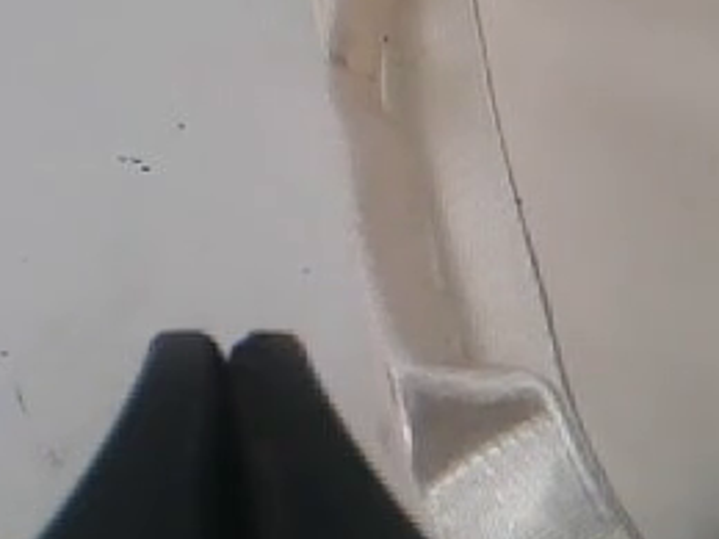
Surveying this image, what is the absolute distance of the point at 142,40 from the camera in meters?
0.34

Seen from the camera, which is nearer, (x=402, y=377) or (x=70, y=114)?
(x=402, y=377)

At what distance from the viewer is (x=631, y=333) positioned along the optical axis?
23.7cm

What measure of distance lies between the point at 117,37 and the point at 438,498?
15.8 cm

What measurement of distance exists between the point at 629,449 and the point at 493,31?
0.10m

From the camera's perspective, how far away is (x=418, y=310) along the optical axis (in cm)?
25.3

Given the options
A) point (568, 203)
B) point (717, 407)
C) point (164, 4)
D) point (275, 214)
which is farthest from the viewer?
point (164, 4)

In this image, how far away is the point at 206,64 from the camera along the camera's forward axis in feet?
1.11

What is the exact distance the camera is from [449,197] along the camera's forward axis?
0.27 meters

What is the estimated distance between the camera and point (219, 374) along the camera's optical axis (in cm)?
10.8

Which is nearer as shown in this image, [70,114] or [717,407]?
[717,407]

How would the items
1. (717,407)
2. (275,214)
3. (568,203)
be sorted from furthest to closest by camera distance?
(275,214) → (568,203) → (717,407)

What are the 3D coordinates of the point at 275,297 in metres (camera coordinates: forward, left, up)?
(0.291, 0.018, -0.006)

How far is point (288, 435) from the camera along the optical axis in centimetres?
9.9

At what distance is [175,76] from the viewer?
0.34 metres

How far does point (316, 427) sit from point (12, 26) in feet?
0.91

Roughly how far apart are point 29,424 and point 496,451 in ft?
0.31

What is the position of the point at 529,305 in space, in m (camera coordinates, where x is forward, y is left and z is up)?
(0.248, -0.030, -0.006)

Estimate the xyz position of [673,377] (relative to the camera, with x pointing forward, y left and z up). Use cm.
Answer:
(23.1, -5.0, -1.6)

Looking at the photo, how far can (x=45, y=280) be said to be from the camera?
296 millimetres

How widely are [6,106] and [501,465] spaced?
0.16 m

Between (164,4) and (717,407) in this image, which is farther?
(164,4)

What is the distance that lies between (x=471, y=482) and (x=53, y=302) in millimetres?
101
